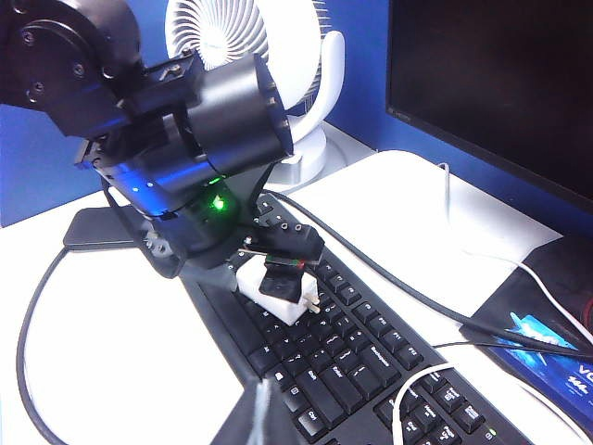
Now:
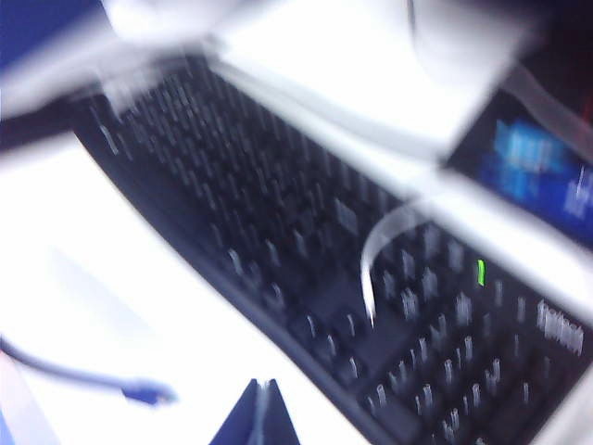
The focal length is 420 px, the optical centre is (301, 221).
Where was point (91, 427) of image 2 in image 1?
out of view
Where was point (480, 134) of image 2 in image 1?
[497, 320]
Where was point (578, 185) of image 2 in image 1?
[579, 380]
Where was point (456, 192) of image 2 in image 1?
[475, 364]
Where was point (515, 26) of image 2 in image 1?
[529, 241]
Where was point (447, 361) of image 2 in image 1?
out of view
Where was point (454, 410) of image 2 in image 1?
out of view
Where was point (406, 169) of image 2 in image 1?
[433, 335]
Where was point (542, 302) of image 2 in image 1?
out of view
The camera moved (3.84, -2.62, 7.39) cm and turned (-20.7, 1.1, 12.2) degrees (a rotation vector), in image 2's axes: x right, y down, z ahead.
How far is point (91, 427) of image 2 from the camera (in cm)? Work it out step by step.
In image 1: out of view, so can't triangulate
Depth by eye: about 33.9 cm
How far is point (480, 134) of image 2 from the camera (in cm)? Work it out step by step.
In image 1: (497, 320)
Lens distortion: small
With the camera's turn undone = (497, 320) rotated by (20.7, -1.1, -12.2) degrees = (487, 125)
Disparity in y = 125 - 134 = -9 px, too small to triangulate
Depth by eye: about 36.1 cm
